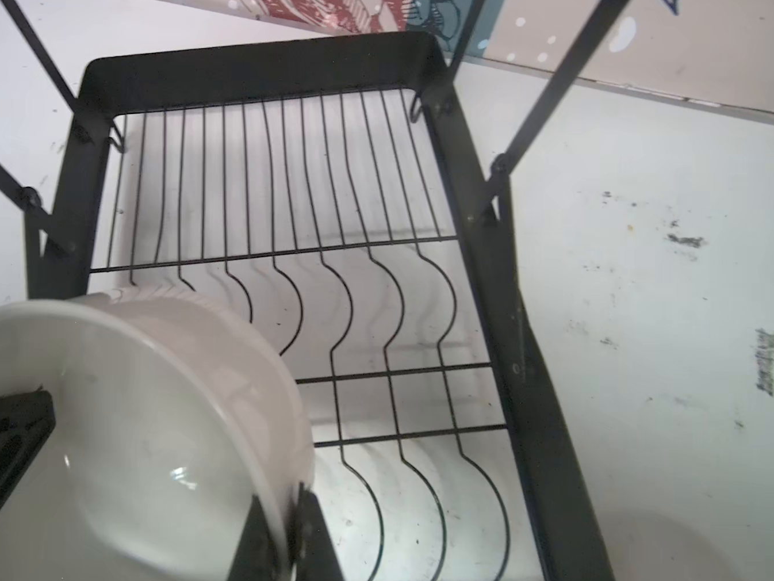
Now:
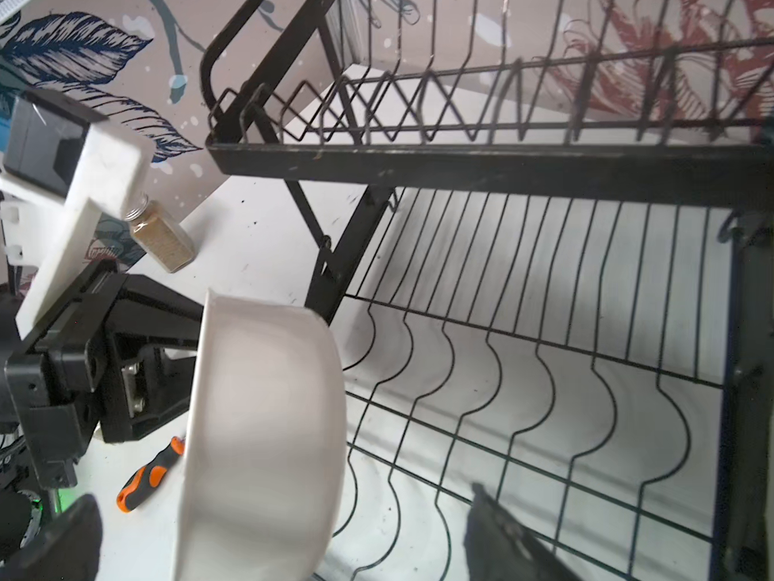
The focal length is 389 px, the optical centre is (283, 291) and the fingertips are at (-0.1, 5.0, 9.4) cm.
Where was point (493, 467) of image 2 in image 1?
[325, 397]
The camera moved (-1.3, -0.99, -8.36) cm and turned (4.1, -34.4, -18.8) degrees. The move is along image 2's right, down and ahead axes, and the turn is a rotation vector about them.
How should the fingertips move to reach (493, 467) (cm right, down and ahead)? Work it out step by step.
In image 1: (325, 397)
Lens distortion: small
Without the rotation = (325, 397) rotated by (-4.1, 34.4, 18.8) degrees = (555, 517)
Parallax in x = 555 − 493 = 62 px
Pixels from centre = 555 − 283 = 272 px
Depth = (focal length × move right − pixels from centre × move ahead) ÷ parallax = (389 × (-1.3) − 272 × (-8.36)) ÷ 62 = (-505.7 − (-2273.92)) ÷ 62 = 1768.22 ÷ 62 = 28.5 cm
Right of the camera ≈ 15.4 cm
Down from the camera ≈ 12.1 cm
From the fingertips = (right, down, depth) − fingertips = (15.4, 12.1, 28.5) − (-0.1, 5.0, 9.4) = (15.5, 7.1, 19.1) cm
Between the fingers? no
